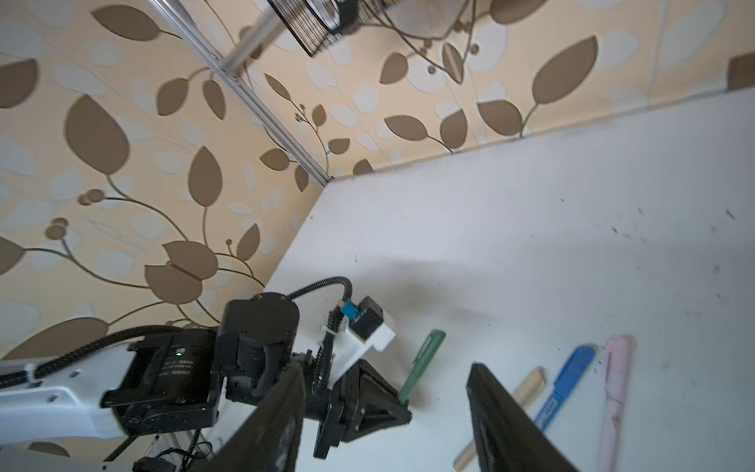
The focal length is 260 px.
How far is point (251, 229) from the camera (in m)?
0.82
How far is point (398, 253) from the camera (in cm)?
54.2
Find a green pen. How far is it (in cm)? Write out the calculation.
Location: (423, 364)
Edge pixels: (400, 400), (439, 330)
Span in the image = √((439 - 400)² + (400 - 330)²) = 80 px
Actual span ≈ 9.2 cm
Depth = focal length × actual span / span in the image = 260 × 9.2 / 80 = 29.9 cm
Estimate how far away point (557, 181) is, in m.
0.43
